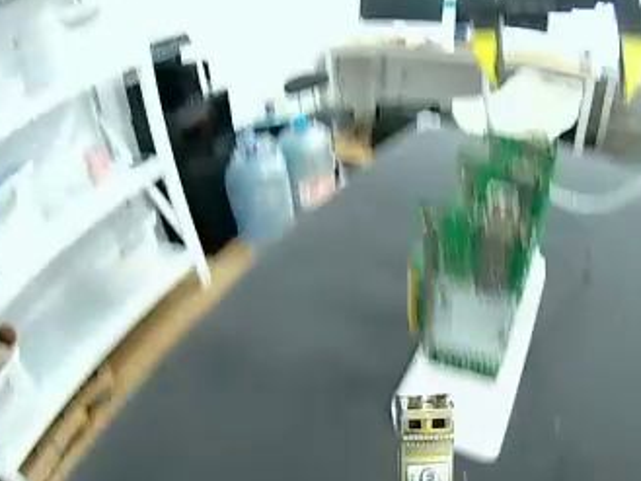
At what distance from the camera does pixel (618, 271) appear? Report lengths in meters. ~0.362 m
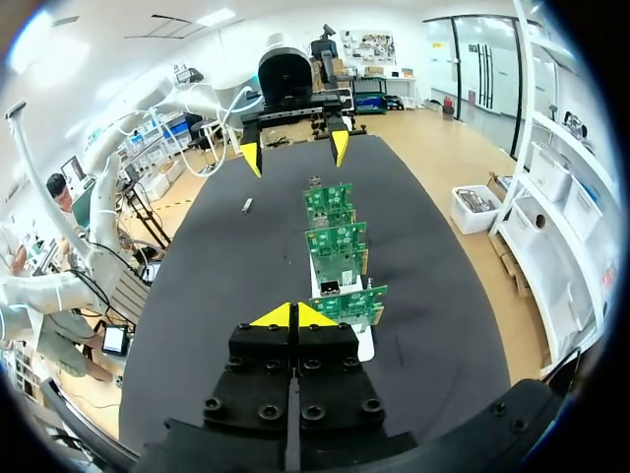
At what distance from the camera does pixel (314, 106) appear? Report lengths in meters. ~0.240 m
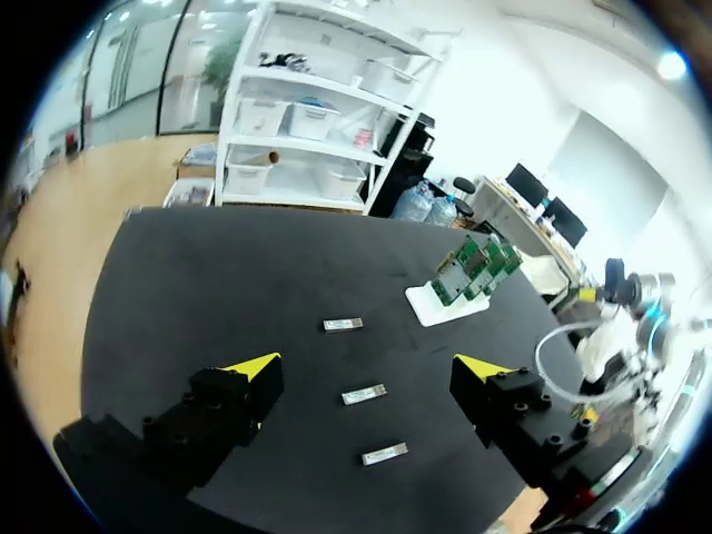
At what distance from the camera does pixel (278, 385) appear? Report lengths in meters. ~0.100 m
